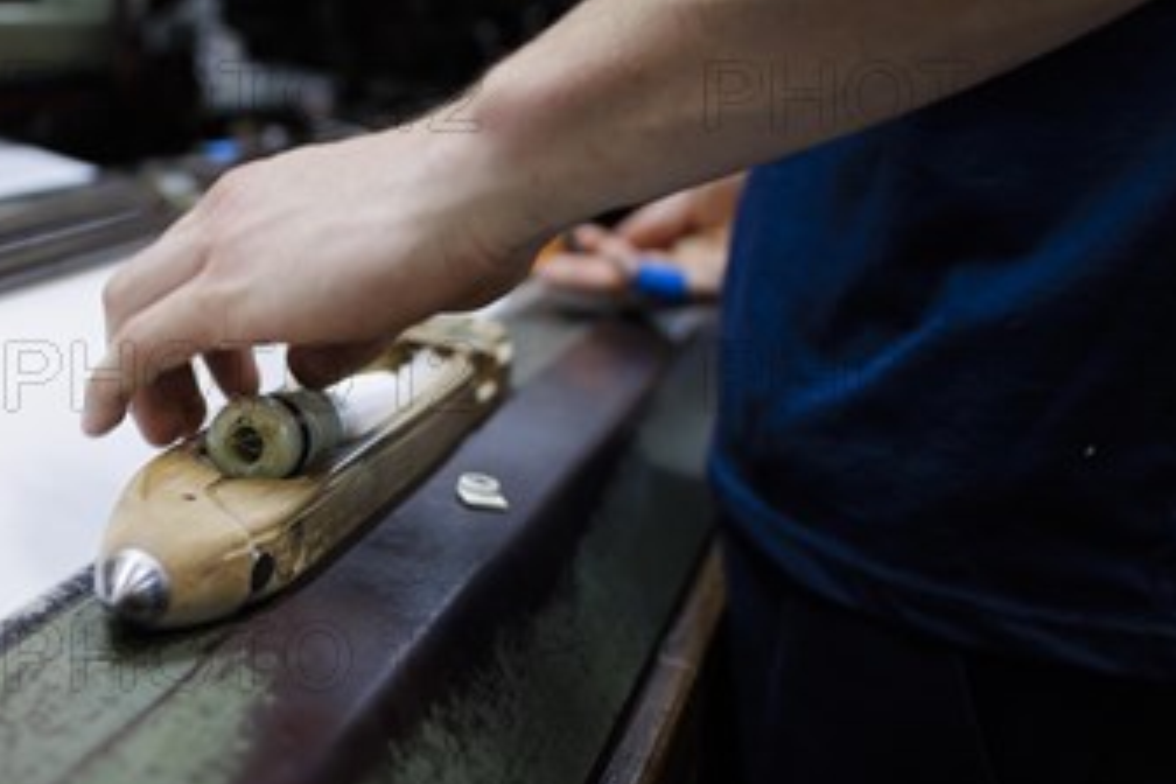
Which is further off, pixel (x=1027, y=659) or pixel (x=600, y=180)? Pixel (x=1027, y=659).
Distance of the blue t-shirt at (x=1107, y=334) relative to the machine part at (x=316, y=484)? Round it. 0.36 metres.
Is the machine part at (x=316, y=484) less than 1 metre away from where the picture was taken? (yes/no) Yes.
